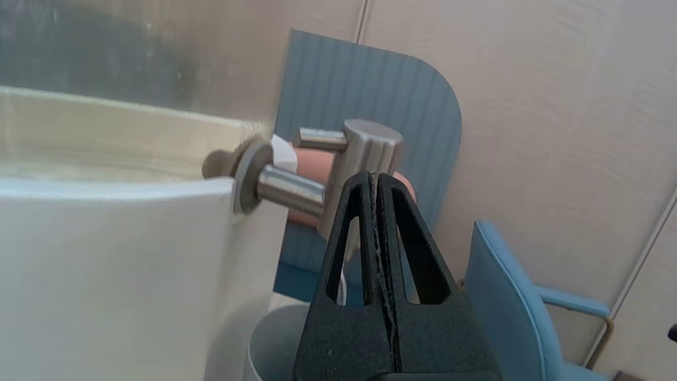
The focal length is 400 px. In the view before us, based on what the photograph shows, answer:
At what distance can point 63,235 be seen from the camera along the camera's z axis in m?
0.119

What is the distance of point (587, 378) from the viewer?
1040 millimetres

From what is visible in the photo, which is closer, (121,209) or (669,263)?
(121,209)

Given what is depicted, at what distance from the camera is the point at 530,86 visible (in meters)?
0.955

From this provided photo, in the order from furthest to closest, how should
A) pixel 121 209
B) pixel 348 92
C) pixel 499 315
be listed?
1. pixel 348 92
2. pixel 499 315
3. pixel 121 209

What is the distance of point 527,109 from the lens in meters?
0.969

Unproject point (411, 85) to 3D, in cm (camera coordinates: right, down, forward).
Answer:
(18.0, -26.1, 99.8)

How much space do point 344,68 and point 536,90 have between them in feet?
1.530

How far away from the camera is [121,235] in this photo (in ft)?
0.423

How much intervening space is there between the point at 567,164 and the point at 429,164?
1.093 ft

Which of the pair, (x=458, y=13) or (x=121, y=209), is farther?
(x=458, y=13)

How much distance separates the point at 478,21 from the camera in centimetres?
94.4

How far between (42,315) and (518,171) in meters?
1.046

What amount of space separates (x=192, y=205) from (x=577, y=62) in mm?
1027

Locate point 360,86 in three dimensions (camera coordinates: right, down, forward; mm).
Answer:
(56, -264, 1024)

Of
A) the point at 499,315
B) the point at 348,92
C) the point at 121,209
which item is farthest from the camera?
the point at 348,92

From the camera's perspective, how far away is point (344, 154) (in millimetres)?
155

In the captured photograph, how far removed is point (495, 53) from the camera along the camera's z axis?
95.4cm

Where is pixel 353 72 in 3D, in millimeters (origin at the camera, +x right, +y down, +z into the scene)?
(39, -298, 1018)

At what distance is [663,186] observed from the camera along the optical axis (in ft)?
3.092

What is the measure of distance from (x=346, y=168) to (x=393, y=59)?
0.903 meters

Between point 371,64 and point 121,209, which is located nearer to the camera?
point 121,209

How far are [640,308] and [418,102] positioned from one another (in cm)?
78.8
